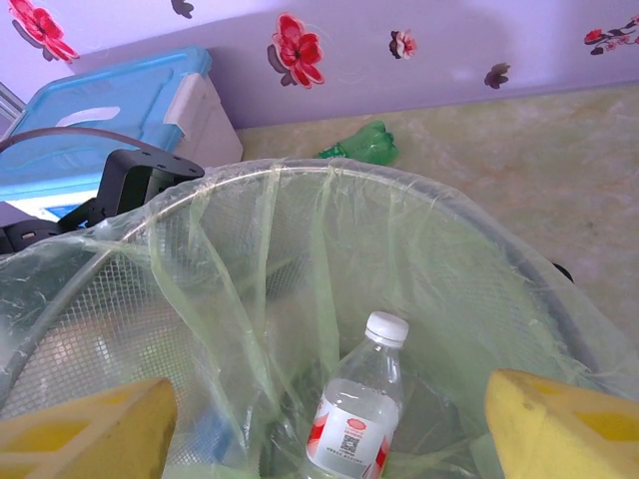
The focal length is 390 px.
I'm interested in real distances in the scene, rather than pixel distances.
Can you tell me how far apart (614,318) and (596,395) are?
380 millimetres

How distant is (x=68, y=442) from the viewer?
64mm

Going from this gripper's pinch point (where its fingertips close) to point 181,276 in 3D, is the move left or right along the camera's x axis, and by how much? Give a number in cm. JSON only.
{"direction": "left", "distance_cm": 8.8}

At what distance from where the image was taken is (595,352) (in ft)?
0.401

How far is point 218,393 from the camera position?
30.2cm

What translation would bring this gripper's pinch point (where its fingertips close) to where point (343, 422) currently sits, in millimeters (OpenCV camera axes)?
(14, 96, 189)

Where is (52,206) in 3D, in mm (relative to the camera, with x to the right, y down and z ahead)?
(-372, -47, 531)

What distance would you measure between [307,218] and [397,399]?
169 millimetres

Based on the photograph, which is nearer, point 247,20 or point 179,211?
point 179,211

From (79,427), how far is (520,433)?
85 mm

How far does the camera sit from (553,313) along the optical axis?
0.445 feet

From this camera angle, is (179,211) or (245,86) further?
(245,86)

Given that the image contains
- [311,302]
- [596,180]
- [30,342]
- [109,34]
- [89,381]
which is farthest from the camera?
[109,34]

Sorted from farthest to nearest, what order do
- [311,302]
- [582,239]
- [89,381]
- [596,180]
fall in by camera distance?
[596,180] → [582,239] → [311,302] → [89,381]

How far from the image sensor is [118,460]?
0.231 ft

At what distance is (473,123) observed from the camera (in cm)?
55.6

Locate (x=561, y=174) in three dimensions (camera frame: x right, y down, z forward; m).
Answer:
(0.293, -0.081, 0.471)

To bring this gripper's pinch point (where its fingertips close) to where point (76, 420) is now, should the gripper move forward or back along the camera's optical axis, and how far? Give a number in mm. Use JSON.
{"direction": "back", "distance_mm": 22}

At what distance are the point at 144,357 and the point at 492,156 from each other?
0.472 metres

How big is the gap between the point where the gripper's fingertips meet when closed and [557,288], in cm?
9.4

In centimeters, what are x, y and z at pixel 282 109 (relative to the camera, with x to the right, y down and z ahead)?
(-7.0, -22.9, 67.9)

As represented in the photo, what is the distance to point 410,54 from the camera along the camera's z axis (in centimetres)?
55.5

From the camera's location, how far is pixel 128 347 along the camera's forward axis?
240 mm

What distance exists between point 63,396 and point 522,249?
24.4 centimetres

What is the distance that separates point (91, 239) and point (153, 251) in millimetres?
32

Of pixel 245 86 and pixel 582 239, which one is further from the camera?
pixel 245 86

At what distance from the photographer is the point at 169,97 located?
1.618ft
